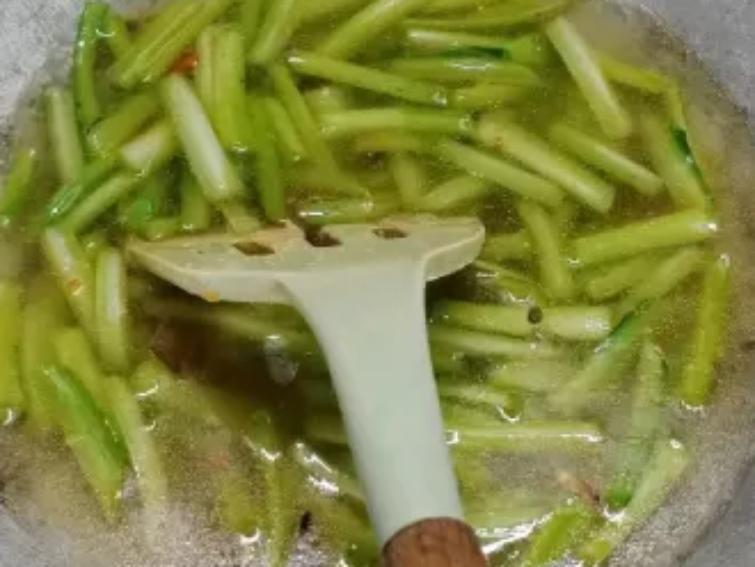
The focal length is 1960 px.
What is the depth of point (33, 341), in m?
0.490
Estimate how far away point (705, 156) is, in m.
0.517
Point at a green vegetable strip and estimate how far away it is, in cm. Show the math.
Location: (639, 426)
Opposite edges: (618, 510), (657, 346)
Size in pixels = √((657 − 618)² + (510 − 346)²) = 169 px
Real size ≈ 4.2 cm
Distance from the camera = focal length × real size / size in pixels = 1960 × 4.2 / 169 = 48.7 cm
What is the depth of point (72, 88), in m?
0.520
